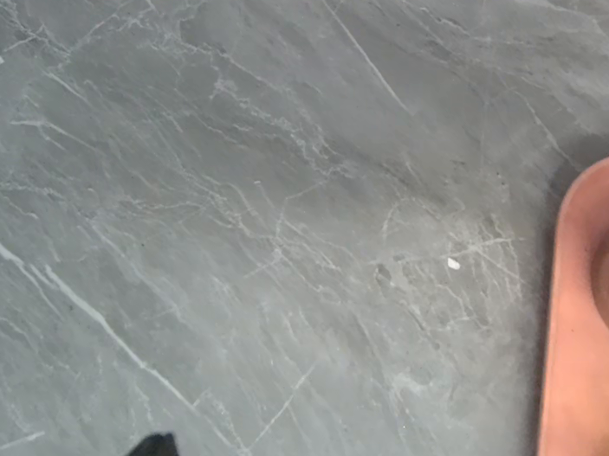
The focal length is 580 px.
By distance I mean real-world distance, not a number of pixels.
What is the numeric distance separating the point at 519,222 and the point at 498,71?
0.07 metres

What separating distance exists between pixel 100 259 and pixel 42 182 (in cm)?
4.2

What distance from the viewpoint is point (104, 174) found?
0.908ft

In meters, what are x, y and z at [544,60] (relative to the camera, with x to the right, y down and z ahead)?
(0.112, -0.073, 0.251)

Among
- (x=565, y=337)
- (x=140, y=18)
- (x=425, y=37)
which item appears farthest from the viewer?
(x=140, y=18)

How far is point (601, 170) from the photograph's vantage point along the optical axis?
0.767 feet

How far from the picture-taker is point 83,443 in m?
0.27

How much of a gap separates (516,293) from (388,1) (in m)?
0.14

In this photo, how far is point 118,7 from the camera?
284 millimetres

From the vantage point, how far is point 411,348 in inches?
9.84

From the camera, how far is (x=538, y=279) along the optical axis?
0.24 meters

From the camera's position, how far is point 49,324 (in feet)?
0.90

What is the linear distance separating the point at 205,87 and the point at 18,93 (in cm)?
8.2

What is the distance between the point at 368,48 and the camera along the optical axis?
26.4 centimetres

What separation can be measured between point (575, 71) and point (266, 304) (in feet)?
0.56

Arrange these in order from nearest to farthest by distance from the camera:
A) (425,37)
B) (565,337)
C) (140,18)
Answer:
(565,337) → (425,37) → (140,18)

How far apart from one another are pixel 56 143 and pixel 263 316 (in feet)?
0.38

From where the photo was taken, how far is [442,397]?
246 millimetres

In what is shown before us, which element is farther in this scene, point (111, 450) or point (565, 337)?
point (111, 450)

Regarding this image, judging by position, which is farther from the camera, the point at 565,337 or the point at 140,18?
the point at 140,18

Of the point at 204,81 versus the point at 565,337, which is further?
the point at 204,81

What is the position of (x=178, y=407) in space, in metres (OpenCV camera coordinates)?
(-0.047, 0.065, 0.263)

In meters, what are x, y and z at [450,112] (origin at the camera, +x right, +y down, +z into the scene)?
(0.067, -0.049, 0.256)
